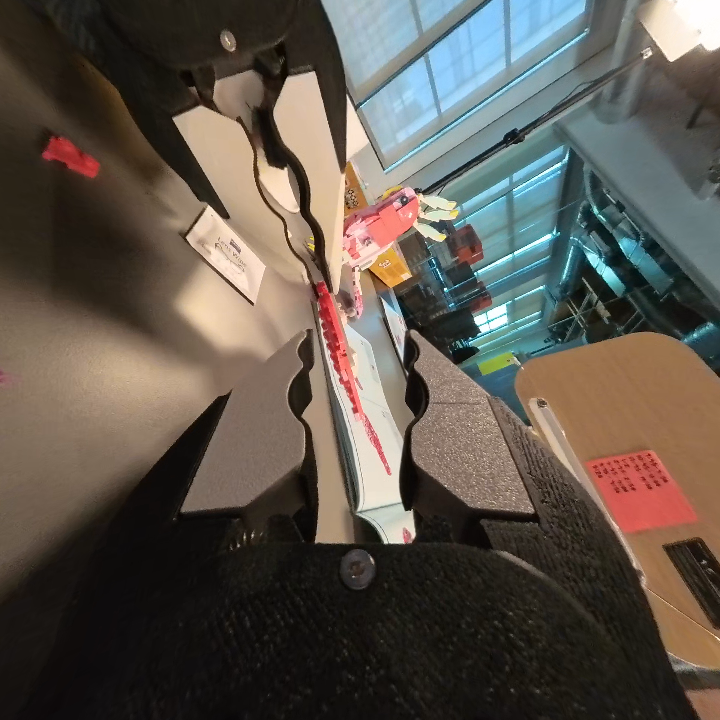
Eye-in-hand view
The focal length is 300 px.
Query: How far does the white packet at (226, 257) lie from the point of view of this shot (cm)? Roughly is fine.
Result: 20
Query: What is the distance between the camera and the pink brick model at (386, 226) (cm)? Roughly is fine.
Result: 32
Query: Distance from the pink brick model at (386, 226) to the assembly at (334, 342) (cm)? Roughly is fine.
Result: 20
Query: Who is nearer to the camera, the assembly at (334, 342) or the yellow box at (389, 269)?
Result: assembly
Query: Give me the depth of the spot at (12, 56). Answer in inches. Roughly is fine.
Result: 5
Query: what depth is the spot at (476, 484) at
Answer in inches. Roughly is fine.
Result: 3
